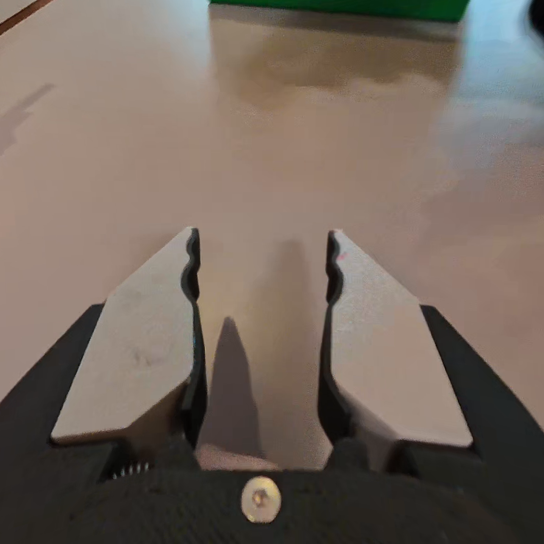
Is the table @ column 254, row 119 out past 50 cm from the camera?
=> no
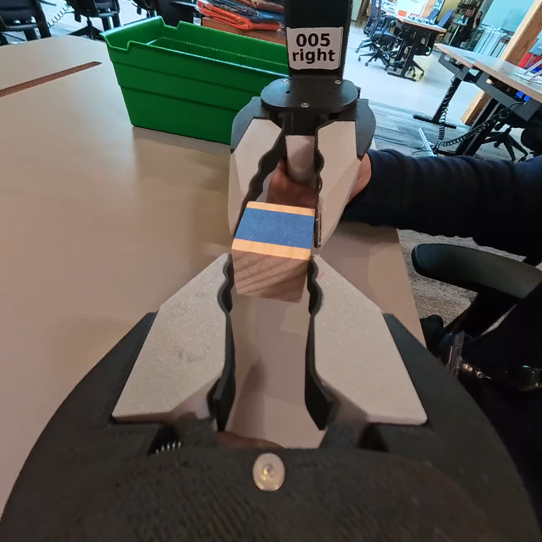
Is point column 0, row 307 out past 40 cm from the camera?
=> no
